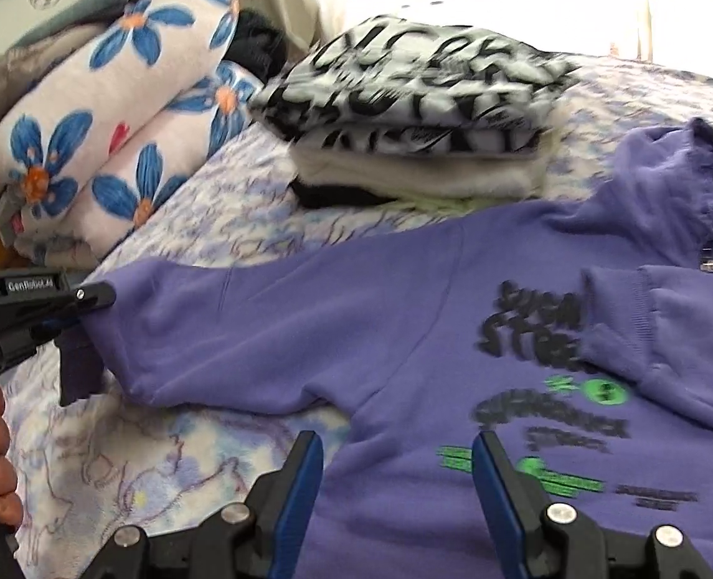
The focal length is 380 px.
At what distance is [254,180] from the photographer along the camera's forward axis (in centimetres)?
55.5

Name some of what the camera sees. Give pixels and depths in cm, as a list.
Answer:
- purple hoodie (408, 310): 26.8 cm
- patterned bedspread (159, 472): 22.1 cm
- rolled flowered blanket (108, 137): 49.9 cm

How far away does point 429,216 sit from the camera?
378mm

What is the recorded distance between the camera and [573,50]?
883 mm

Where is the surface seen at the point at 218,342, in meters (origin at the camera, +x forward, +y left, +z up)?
(0.288, 0.110, -0.039)

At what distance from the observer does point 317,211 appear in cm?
44.0

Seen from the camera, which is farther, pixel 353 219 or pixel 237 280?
pixel 353 219

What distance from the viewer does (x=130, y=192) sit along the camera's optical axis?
56.3cm

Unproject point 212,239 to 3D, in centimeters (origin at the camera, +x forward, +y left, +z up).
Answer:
(46.1, 18.4, 6.7)

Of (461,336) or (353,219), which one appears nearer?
(461,336)

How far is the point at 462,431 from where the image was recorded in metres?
0.186

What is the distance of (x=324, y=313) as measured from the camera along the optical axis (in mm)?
284

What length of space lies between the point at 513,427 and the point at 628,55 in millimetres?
1244

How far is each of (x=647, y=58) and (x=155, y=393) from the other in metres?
1.368

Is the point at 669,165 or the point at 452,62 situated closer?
the point at 669,165

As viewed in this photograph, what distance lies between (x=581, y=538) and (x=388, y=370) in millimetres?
177

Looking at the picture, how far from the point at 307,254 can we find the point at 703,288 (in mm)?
344

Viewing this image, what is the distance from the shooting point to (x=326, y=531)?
16.2cm
